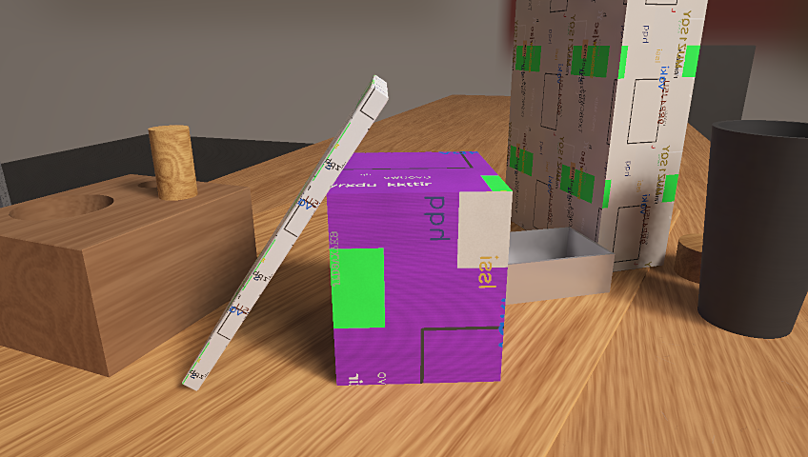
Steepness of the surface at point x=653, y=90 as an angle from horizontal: 90°
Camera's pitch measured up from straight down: 71°
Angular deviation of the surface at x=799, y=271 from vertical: 5°
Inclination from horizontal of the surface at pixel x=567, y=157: 90°
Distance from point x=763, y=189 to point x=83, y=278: 33.2 centimetres
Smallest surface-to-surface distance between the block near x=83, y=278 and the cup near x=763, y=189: 27.4 centimetres
